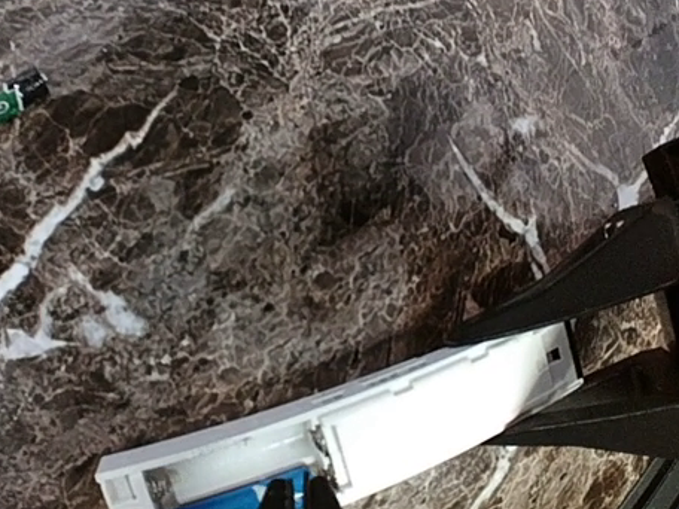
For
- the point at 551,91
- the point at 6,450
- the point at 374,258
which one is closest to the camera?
the point at 6,450

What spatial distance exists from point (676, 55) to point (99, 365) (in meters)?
0.34

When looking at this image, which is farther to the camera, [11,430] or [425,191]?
[425,191]

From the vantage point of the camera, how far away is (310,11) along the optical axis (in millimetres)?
165

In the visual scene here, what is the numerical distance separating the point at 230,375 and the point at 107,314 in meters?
0.04

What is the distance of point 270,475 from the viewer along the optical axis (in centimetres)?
12.6

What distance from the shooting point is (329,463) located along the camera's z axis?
12.8 cm

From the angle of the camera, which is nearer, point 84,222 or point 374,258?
point 84,222

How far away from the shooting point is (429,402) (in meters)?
0.14

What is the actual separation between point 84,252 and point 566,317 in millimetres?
136

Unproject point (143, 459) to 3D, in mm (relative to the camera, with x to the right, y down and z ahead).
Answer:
(-47, 51, 113)

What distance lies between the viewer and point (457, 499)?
165 millimetres

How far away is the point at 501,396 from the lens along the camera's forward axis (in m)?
0.15

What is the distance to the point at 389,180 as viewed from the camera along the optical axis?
0.549 feet

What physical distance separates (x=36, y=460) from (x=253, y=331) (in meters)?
0.08

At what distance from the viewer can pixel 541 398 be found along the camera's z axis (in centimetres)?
15.1

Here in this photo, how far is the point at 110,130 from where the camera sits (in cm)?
13.7

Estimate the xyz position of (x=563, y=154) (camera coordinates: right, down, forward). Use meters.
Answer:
(0.095, -0.041, 0.199)

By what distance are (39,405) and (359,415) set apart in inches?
3.51

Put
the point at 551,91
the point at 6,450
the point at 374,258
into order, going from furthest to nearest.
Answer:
1. the point at 551,91
2. the point at 374,258
3. the point at 6,450

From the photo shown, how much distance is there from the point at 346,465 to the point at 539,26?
0.20 meters

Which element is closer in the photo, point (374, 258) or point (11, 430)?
point (11, 430)

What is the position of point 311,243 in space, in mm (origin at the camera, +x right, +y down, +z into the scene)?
(-8, -3, 155)
